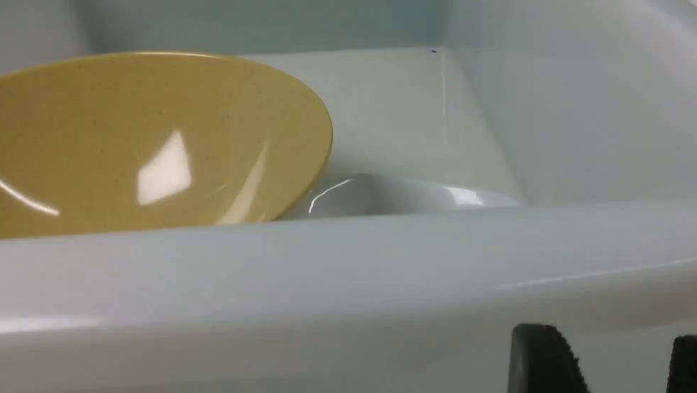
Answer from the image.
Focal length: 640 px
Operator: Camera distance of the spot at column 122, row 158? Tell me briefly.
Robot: It's roughly 37.4 centimeters from the lens.
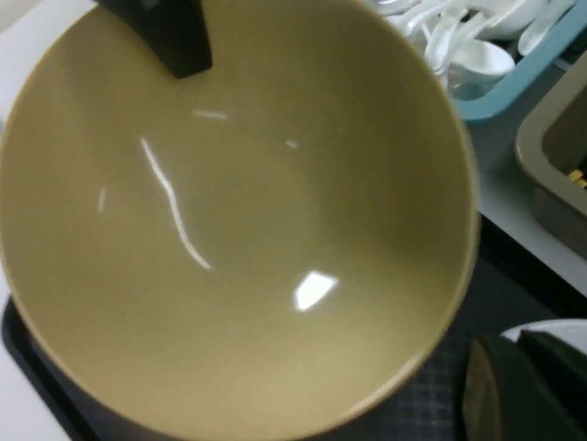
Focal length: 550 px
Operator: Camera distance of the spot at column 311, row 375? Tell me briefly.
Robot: It's roughly 25.0 centimeters from the lens.
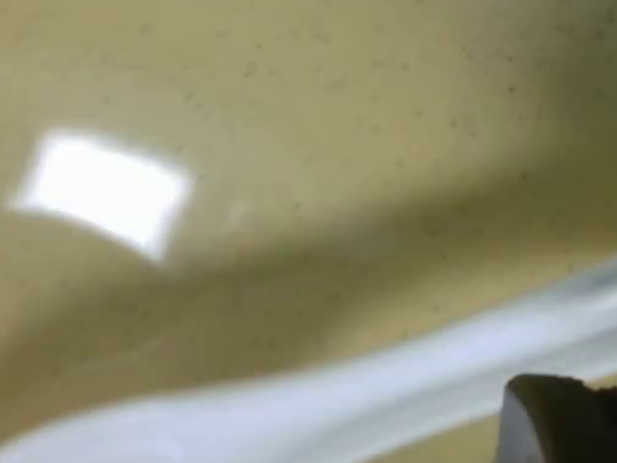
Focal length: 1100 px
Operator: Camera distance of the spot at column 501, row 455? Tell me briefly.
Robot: It's roughly 12.1 centimeters from the lens.
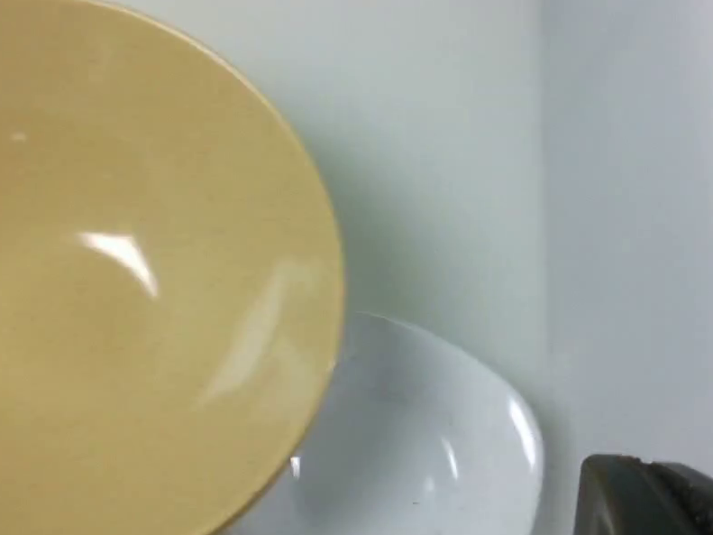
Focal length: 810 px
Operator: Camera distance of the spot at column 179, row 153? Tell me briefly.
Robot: It's roughly 34.0 centimeters from the lens.
